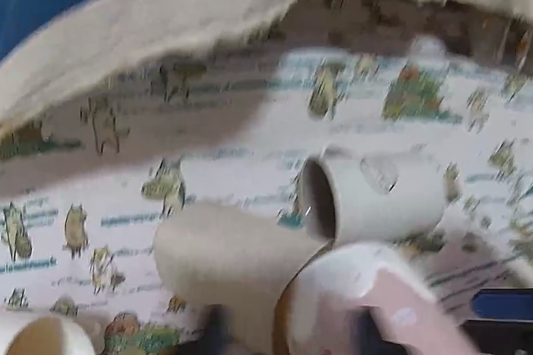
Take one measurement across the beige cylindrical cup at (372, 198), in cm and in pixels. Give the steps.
Physical size ~ 13.4 cm
Endpoints: (297, 195), (445, 202)
Size in the image = sqrt((445 - 297)**2 + (202 - 195)**2) = 148 px
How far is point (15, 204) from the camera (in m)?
0.238
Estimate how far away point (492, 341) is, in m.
0.143
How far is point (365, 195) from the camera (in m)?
0.250
